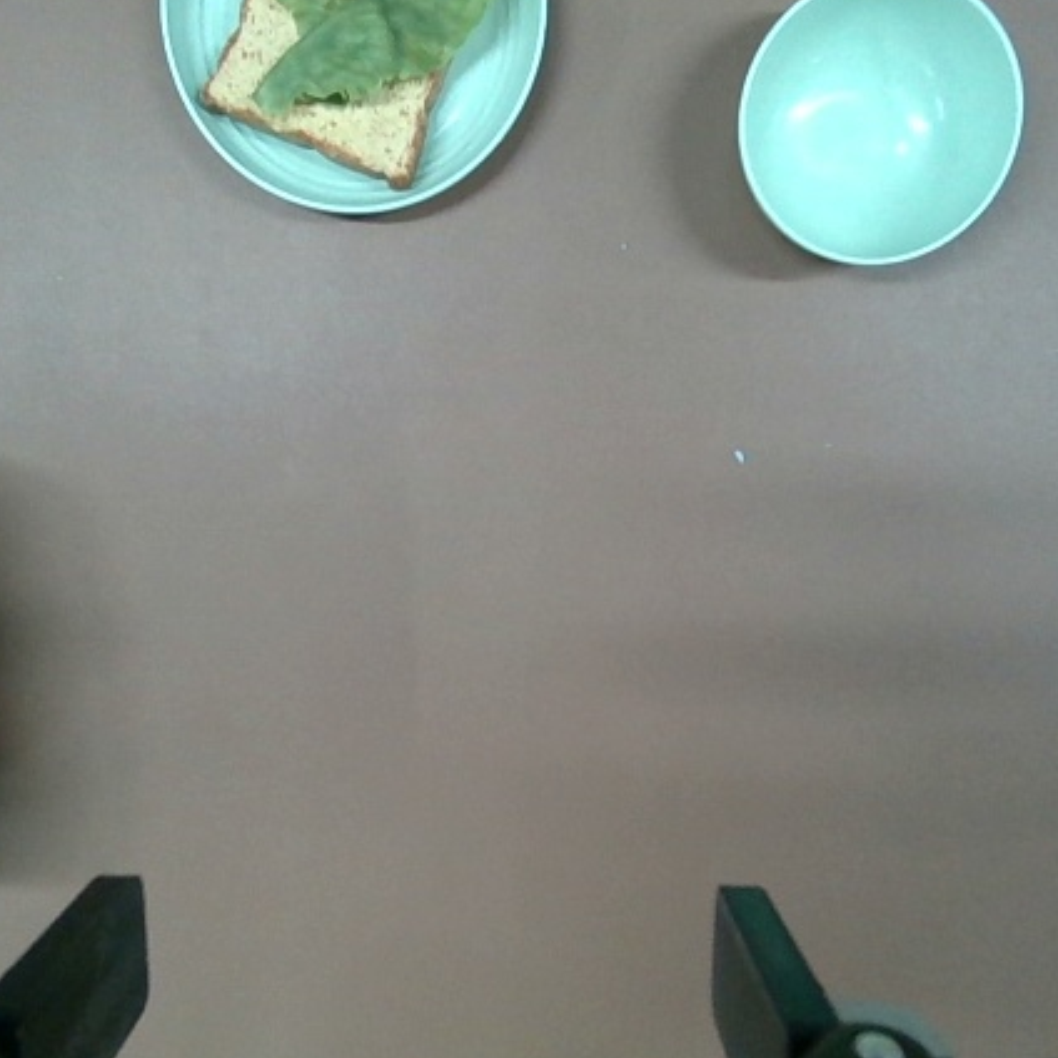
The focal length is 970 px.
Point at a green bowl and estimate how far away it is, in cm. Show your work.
Location: (879, 106)
Edges: (739, 116), (1021, 116)
Size in pixels = 1021 - 739 = 282 px
Actual size: about 13.3 cm
Depth = focal length * actual size / size in pixels = 970 * 13.3 / 282 = 45.7 cm
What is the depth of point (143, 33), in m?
0.516
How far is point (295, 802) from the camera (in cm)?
59.9
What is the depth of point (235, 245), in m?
0.535
